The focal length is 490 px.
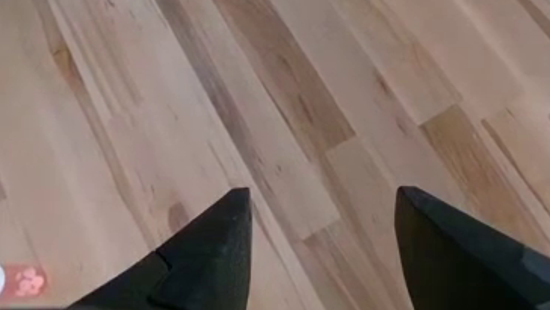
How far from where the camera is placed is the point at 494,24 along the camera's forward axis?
0.396m

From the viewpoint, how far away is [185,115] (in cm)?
40.2

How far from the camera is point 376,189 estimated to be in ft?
1.225

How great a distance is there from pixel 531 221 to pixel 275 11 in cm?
26.3

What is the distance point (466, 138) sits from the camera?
37.7 centimetres

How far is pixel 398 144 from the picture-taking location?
381mm

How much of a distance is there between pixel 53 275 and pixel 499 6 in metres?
0.419

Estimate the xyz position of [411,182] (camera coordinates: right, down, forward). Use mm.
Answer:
(105, 20, 373)

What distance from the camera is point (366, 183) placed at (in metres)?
0.375

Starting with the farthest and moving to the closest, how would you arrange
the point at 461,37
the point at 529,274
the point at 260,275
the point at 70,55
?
the point at 70,55
the point at 461,37
the point at 260,275
the point at 529,274

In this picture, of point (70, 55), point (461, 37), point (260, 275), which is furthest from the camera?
point (70, 55)

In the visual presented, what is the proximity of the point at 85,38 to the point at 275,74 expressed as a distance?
17.5 centimetres

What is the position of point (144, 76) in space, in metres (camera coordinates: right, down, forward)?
(-0.111, -0.067, 0.414)

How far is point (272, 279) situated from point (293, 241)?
31 millimetres

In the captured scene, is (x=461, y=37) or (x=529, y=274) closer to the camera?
(x=529, y=274)

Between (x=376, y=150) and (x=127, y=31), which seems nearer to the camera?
(x=376, y=150)

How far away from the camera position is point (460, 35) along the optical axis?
397 millimetres

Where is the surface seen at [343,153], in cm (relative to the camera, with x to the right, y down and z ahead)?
(5.4, -0.2, 38.2)

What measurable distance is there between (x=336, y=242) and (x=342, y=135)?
8.3 centimetres

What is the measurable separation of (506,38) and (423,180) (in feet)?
0.462

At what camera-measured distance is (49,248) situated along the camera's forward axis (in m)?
0.386

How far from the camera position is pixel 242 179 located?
38.5 cm

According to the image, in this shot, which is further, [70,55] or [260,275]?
[70,55]
